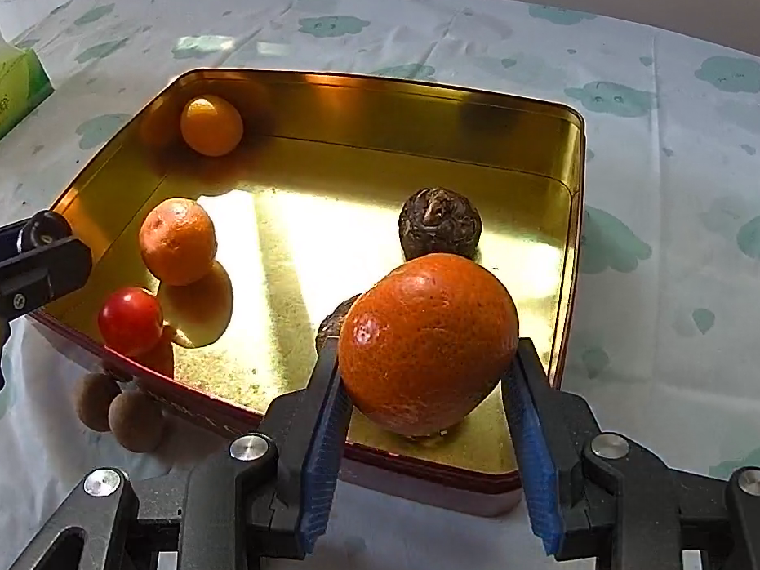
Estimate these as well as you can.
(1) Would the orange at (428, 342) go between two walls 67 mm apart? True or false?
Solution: true
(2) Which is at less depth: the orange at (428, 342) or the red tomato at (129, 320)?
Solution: orange
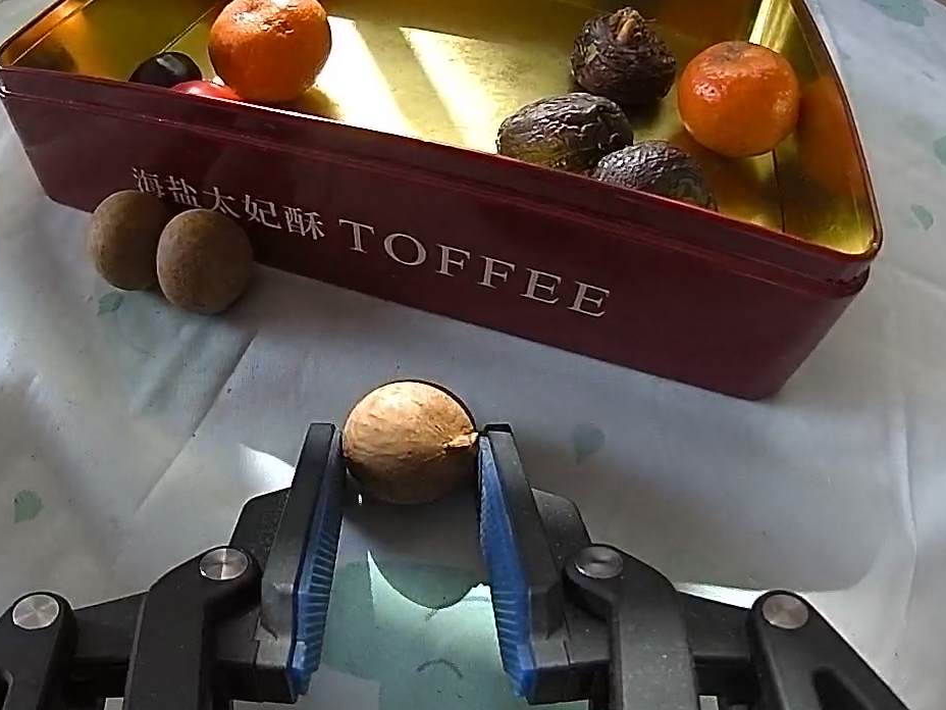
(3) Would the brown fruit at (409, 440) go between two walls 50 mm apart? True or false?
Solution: true
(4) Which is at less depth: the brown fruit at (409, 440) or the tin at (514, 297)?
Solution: brown fruit
